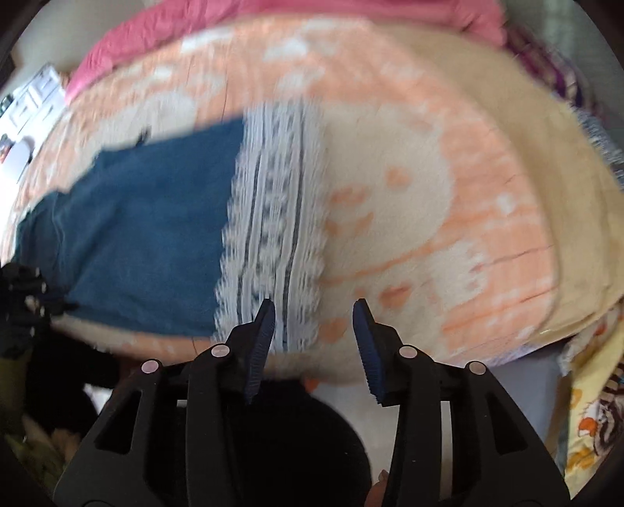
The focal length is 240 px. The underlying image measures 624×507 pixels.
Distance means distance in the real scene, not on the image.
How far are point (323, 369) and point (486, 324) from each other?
12.7 centimetres

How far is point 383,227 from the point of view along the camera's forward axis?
0.548ft

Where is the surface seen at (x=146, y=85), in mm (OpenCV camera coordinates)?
(-351, -346, 328)

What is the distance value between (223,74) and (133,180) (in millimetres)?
231

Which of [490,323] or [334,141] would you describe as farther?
[334,141]

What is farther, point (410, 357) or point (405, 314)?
point (405, 314)

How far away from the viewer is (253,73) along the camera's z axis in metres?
0.283

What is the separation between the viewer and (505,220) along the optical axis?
0.160 metres

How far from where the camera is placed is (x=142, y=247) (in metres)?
0.173

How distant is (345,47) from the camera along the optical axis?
302 mm

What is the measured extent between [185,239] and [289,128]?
126 millimetres

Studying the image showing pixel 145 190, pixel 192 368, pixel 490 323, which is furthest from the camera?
pixel 145 190

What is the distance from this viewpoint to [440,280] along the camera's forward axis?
0.501 feet

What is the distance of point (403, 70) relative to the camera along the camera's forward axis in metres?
0.267

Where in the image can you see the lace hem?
(272, 218)

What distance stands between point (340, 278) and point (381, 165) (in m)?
0.104

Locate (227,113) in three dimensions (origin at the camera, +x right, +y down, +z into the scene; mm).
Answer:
(-101, -163, 244)

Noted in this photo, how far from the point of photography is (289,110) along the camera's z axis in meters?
0.188
